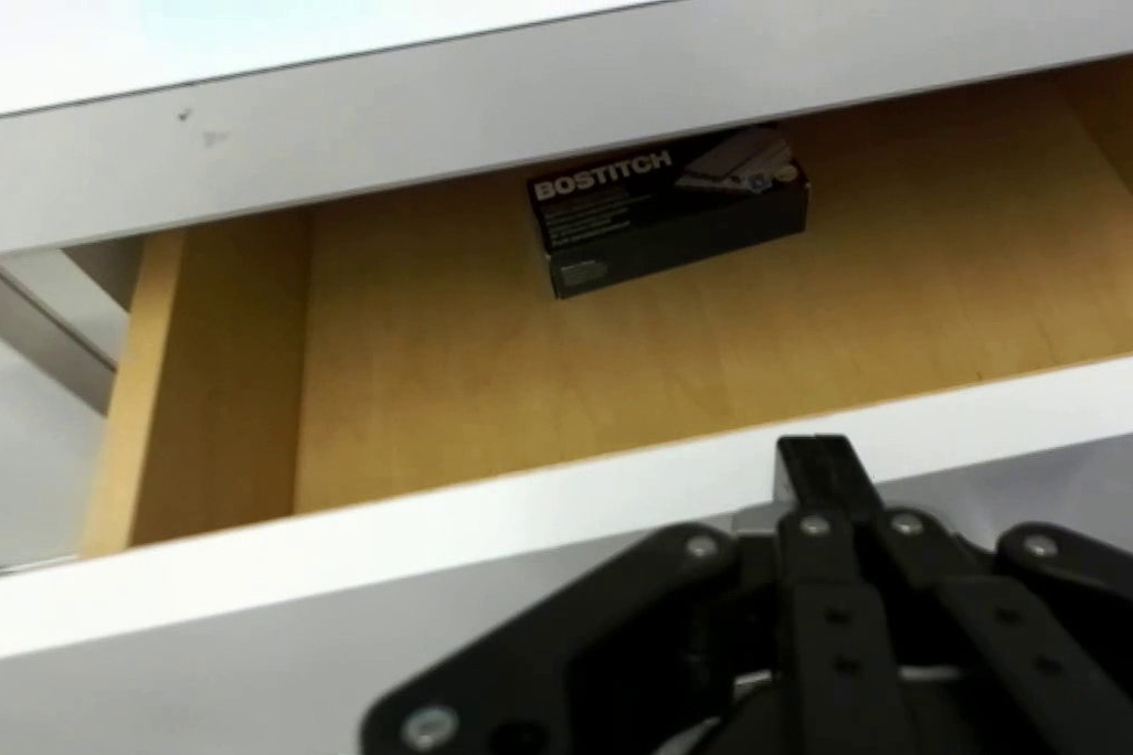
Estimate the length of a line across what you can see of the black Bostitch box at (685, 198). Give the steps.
Actual span ≈ 11.1 cm
Edge pixels: (540, 239), (800, 166)
Span in pixels = √((800 − 540)² + (239 − 166)²) = 270 px
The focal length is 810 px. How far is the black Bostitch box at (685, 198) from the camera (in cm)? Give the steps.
Distance = focal length × actual span / span in pixels = 810 × 11.1 / 270 = 33.3 cm
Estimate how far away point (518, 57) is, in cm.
20.8
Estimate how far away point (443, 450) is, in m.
0.306
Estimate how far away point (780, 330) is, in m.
0.320
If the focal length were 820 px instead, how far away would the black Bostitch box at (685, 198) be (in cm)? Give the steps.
Distance = focal length × actual span / span in pixels = 820 × 11.1 / 270 = 33.7 cm
